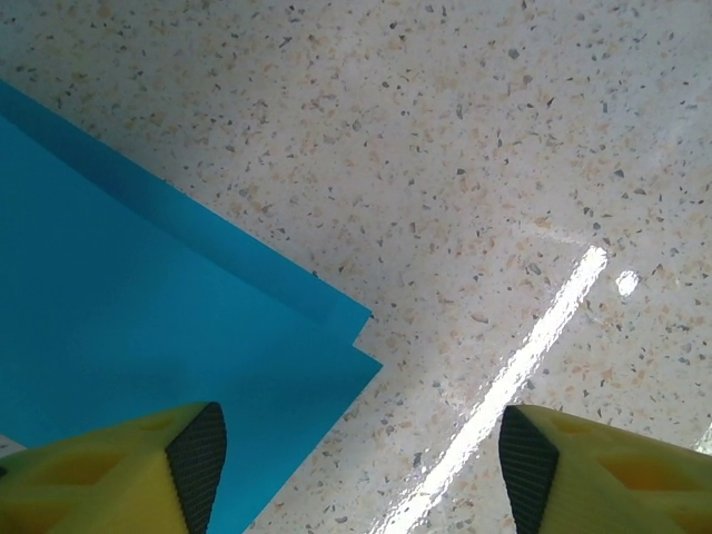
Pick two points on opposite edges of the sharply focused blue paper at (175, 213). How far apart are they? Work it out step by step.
Real size ≈ 1.4 cm
Edges: (165, 230), (186, 196)
Size in the image = √((186 − 165)² + (230 − 196)²) = 40 px
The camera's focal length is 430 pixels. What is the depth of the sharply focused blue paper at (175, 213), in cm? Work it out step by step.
Depth = focal length × real size ÷ size in the image = 430 × 1.4 ÷ 40 = 15.1 cm
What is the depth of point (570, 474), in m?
0.065
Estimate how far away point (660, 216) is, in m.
0.157
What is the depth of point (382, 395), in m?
0.153
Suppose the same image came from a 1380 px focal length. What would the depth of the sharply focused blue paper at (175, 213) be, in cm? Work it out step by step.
Depth = focal length × real size ÷ size in the image = 1380 × 1.4 ÷ 40 = 48.3 cm
